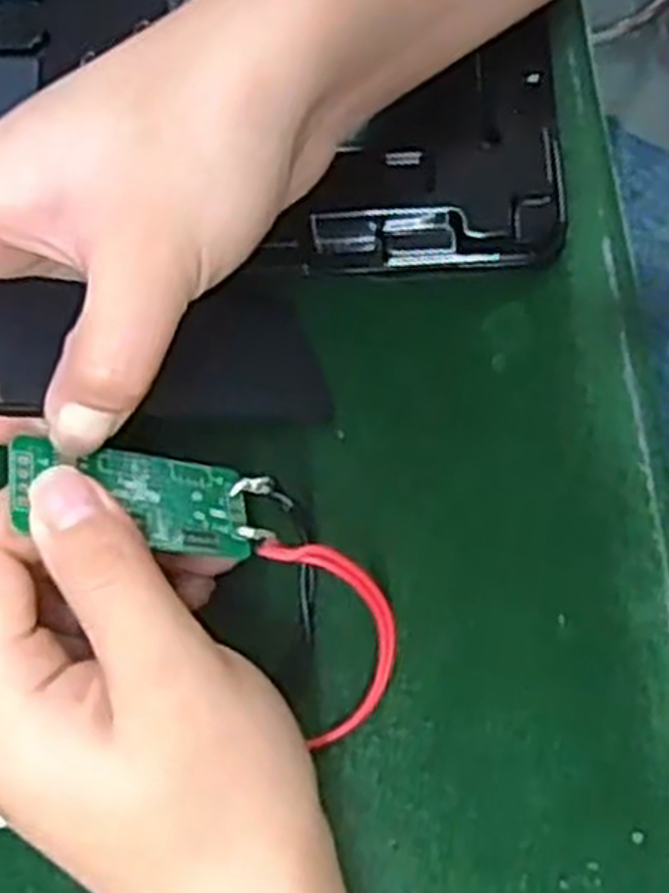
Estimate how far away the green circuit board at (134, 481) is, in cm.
24.2
